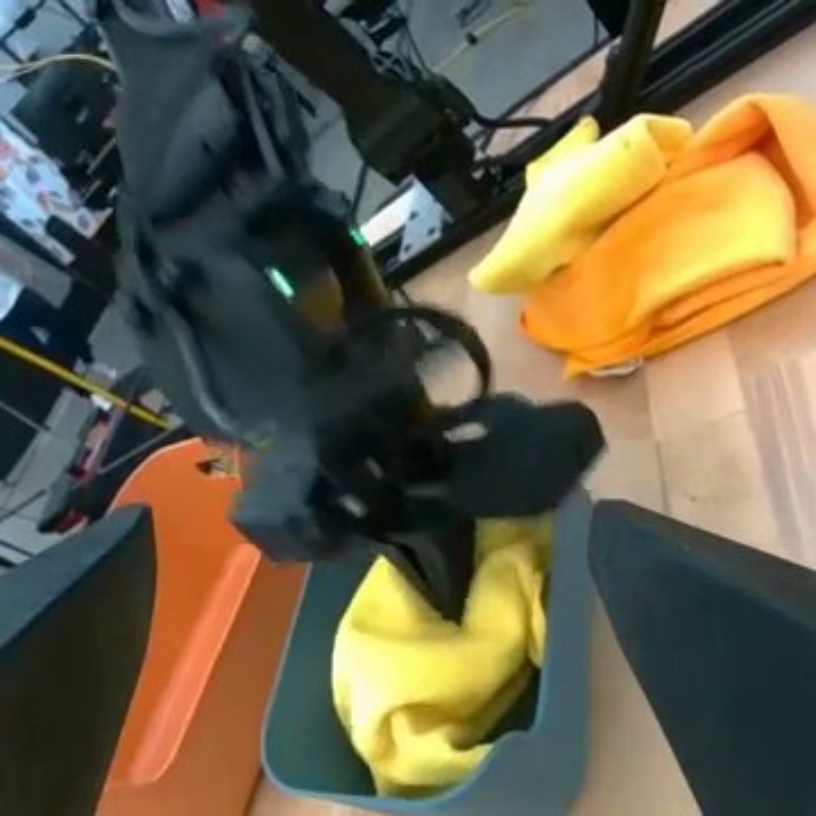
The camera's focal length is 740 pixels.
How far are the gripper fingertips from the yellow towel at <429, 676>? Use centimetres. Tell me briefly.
Approximately 24.8 cm.
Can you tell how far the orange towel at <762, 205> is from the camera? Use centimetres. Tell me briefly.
39.9 cm or so.
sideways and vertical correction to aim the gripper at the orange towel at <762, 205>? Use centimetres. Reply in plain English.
24.0 cm right and 2.8 cm up in the gripper's own frame.
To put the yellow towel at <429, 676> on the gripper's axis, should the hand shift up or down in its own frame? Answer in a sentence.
For pointing at the yellow towel at <429, 676>, the required vertical shift in the end effector's frame is down.
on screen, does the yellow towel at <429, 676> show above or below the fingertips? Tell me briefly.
The yellow towel at <429, 676> appears below the fingertips in the 2D image.
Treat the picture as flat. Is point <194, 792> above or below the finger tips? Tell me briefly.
In the picture, point <194, 792> is below the finger tips.
